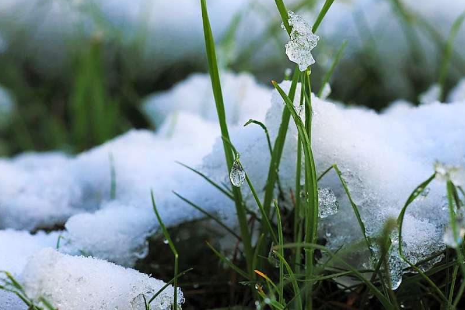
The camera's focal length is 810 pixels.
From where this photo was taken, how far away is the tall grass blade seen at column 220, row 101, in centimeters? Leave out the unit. 22.5
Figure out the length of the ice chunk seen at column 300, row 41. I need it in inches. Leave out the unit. 0.6
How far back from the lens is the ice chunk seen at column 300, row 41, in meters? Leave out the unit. 0.204
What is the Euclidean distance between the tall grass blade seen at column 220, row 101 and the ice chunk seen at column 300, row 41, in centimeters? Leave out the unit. 3.3
